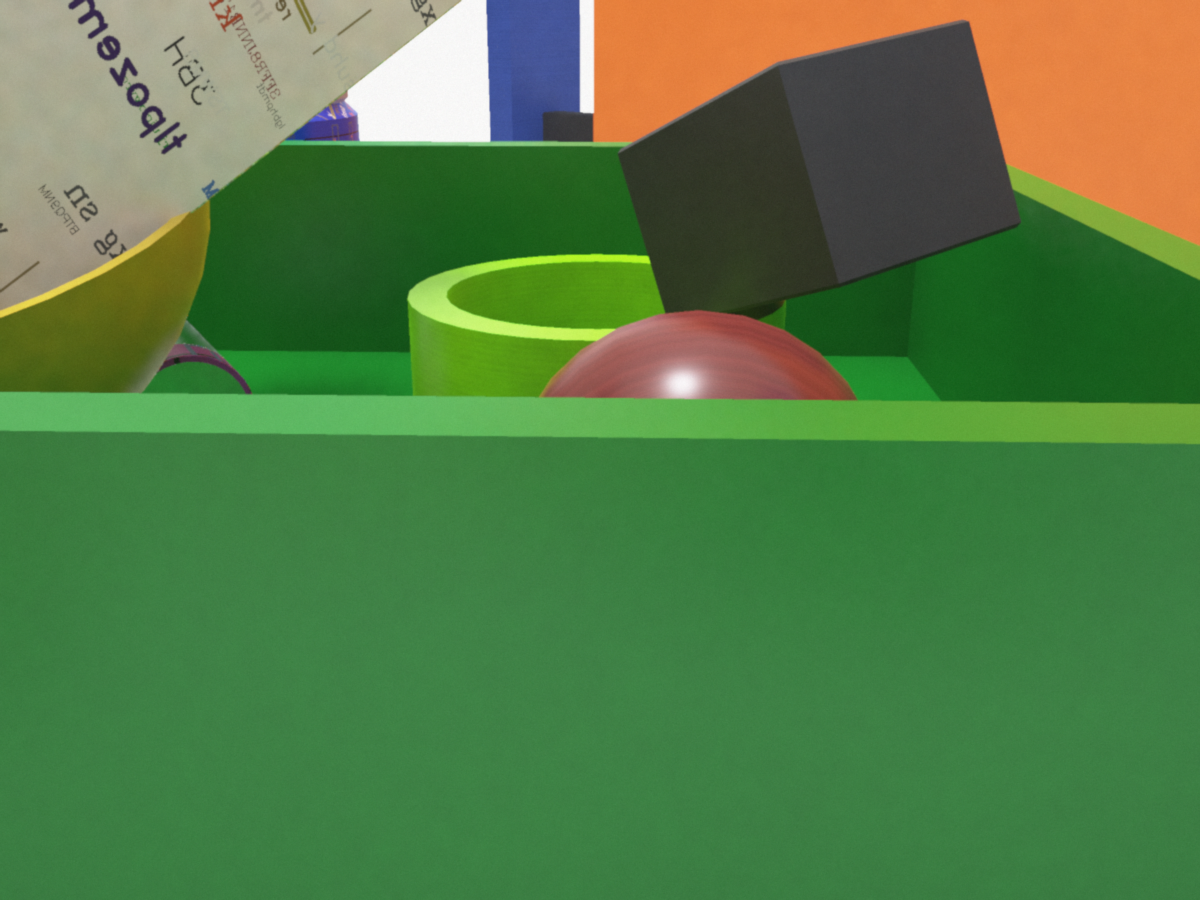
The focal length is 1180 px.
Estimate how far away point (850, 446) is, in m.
0.13
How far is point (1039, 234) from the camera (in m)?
0.28
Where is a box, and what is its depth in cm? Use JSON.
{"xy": [822, 173], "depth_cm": 22.1}
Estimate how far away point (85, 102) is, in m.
0.23
